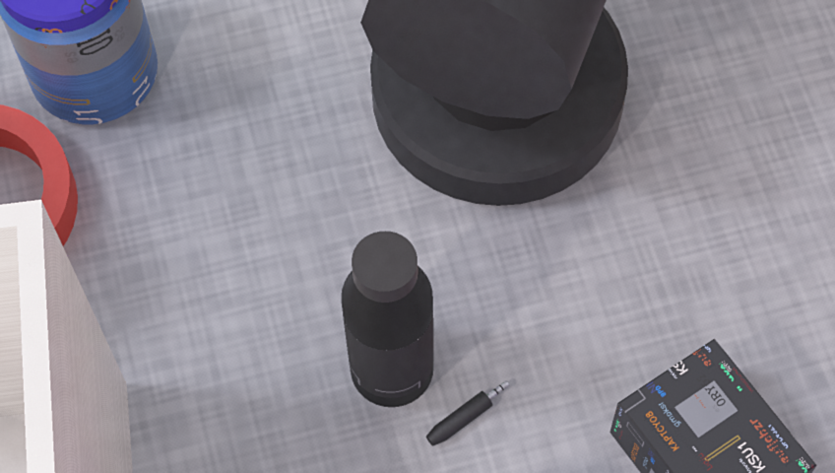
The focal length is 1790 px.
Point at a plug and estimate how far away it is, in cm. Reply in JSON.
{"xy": [464, 415], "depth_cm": 91.4}
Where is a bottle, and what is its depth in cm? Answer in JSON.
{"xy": [388, 320], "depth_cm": 82.9}
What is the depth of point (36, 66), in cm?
94.2
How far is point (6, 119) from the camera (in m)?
0.972
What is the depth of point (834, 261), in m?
0.958
